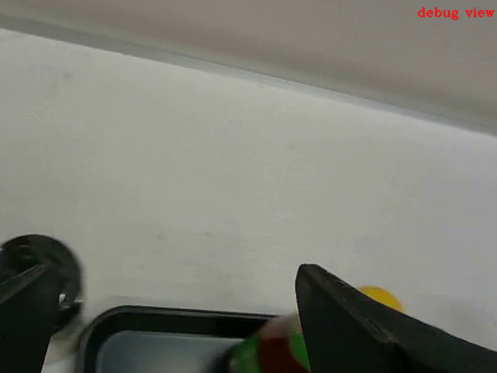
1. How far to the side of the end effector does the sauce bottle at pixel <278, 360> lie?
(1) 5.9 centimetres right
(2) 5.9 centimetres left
(1)
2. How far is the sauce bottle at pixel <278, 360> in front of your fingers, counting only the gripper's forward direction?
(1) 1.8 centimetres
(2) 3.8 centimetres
(2)
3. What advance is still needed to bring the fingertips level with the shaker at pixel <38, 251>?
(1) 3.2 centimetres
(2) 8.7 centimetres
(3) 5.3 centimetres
(2)
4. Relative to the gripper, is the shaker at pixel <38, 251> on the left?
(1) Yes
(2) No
(1)
